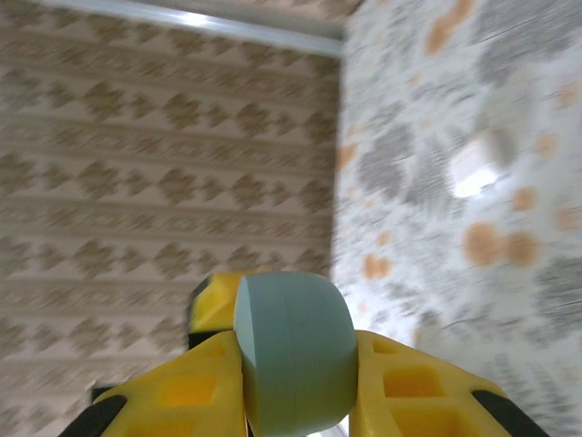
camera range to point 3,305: 0.602 m
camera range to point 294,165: 0.727 m
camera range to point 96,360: 0.641 m
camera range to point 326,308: 0.083 m
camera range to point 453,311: 0.347 m
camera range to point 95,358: 0.640 m
